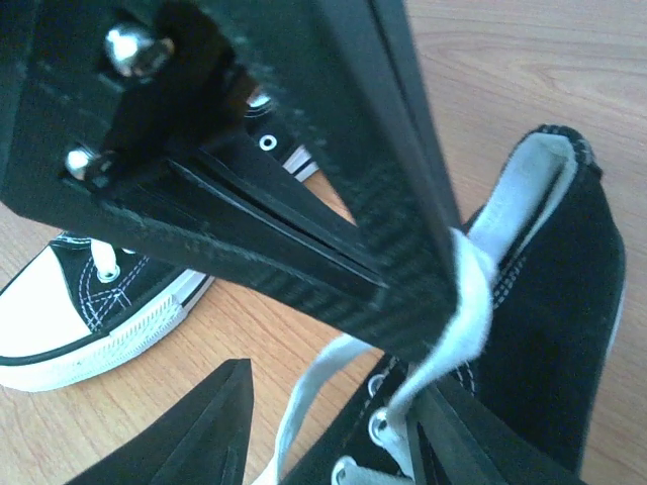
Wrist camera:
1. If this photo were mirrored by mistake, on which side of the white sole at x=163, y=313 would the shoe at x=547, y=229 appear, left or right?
Left
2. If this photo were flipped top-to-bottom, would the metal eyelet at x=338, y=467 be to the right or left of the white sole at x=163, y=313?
Right
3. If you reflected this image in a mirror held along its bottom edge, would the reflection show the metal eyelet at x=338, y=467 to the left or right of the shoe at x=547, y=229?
Left
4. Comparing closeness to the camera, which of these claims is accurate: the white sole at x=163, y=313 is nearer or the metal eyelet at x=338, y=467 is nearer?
The metal eyelet is nearer
